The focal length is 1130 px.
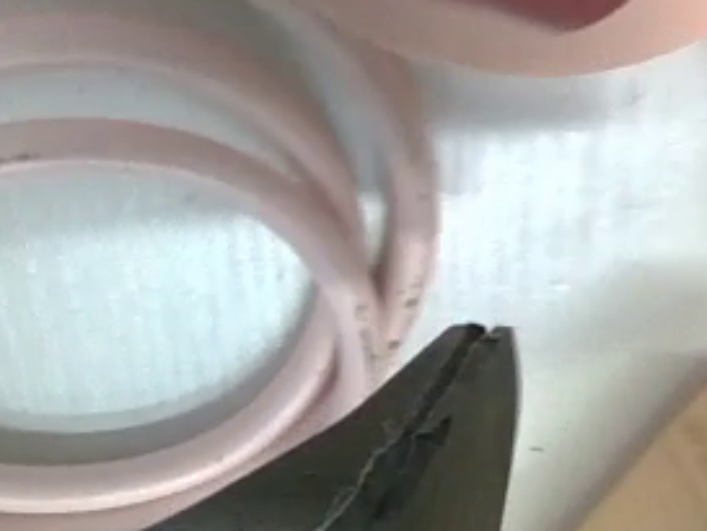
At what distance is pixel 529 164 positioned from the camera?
0.566 ft

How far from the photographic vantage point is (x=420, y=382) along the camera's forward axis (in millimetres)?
121

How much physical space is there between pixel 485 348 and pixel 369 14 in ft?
0.141

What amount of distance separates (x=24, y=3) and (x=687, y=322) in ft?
0.368

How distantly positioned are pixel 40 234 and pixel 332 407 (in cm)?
5.0

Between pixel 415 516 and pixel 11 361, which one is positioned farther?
pixel 11 361

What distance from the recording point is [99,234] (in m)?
0.168

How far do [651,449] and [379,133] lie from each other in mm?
77

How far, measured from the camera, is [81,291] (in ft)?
0.565

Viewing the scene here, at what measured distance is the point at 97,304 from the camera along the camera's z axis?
0.173m

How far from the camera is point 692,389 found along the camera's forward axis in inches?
7.69

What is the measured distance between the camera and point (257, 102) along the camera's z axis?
0.155 metres

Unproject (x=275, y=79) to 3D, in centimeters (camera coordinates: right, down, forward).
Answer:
(-1.0, -2.5, 15.8)

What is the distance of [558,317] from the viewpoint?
18.7cm

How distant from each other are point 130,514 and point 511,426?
70 millimetres

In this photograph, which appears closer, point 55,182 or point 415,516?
point 415,516

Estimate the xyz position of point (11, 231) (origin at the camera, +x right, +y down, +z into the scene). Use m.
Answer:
(-0.044, -0.005, 0.167)

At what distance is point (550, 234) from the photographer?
179mm

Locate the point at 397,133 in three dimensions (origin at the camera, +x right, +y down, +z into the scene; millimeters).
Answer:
(7, -19, 163)

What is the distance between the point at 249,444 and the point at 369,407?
0.072m

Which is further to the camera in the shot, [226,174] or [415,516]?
[226,174]
